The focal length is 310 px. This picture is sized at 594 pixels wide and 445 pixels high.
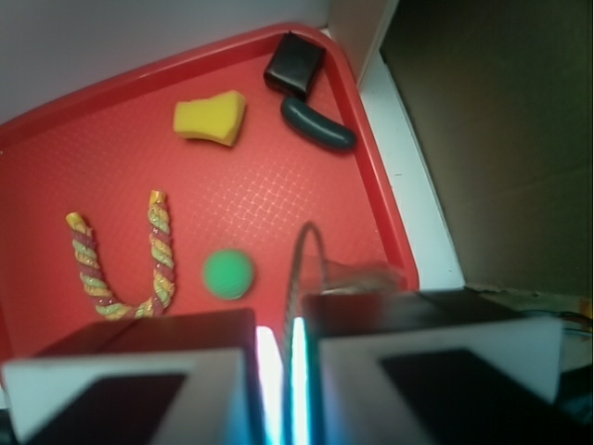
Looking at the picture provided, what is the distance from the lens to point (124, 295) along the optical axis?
250 millimetres

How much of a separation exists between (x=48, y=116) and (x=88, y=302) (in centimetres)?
16.5

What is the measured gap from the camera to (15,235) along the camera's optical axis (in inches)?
9.89

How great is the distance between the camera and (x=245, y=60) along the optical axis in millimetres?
262

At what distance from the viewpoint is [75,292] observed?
250 millimetres

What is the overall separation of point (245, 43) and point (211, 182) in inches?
4.67

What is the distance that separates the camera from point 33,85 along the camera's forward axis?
227mm

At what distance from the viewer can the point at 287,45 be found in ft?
0.77

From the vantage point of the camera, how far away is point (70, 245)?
25.2cm

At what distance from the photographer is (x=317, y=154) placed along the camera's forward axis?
10.21 inches

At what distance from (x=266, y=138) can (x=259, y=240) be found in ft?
0.28

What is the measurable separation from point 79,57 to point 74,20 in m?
0.04

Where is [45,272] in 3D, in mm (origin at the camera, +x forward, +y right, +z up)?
(250, -204, -39)

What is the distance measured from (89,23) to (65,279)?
20.0 centimetres

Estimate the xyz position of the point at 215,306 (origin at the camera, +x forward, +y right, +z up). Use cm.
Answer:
(25.2, -5.5, -6.6)

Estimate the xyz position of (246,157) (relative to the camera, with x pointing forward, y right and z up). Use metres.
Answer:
(0.258, -0.030, 0.059)

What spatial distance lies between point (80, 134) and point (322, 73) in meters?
0.22

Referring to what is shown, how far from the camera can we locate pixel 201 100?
236 mm
